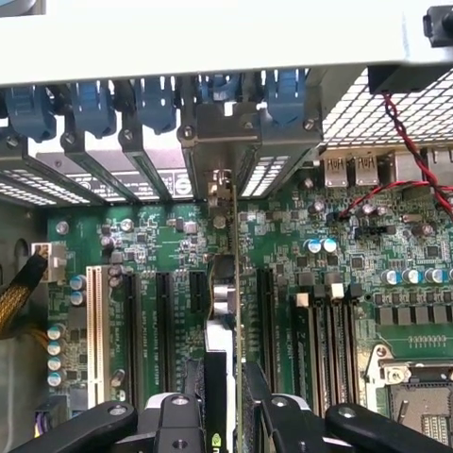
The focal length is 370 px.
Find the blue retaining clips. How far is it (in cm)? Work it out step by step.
Location: (93, 103)
Endpoints: (74, 113), (112, 105)
Span in pixels = √((112 - 74)² + (113 - 105)²) = 39 px
Real span ≈ 1.2 cm
Depth = focal length · real span / span in pixels = 370 · 1.2 / 39 = 11.4 cm
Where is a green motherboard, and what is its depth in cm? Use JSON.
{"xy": [343, 237], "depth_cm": 22.8}
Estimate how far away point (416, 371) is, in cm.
21.6
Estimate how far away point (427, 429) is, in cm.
21.4
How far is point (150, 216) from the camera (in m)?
0.234
